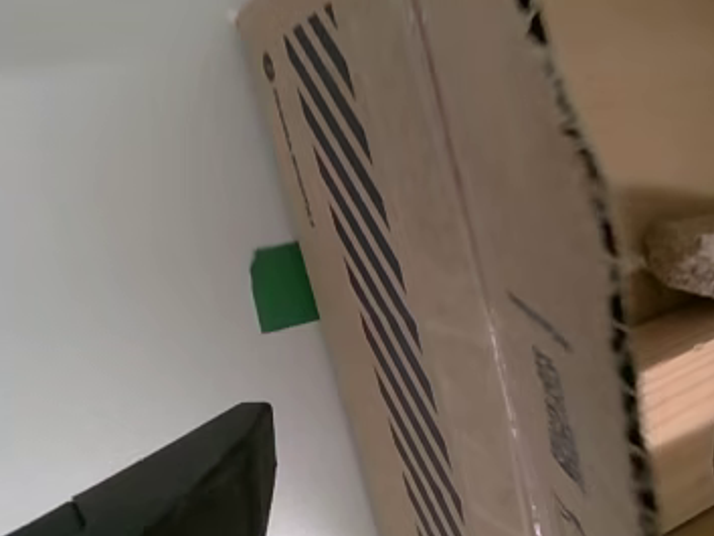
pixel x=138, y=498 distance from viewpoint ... 75 mm
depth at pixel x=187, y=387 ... 244 mm
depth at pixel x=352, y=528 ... 266 mm
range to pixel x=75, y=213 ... 231 mm
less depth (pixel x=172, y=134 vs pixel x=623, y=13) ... pixel x=172, y=134
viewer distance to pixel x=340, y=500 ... 264 mm
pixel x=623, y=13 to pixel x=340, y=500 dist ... 205 mm
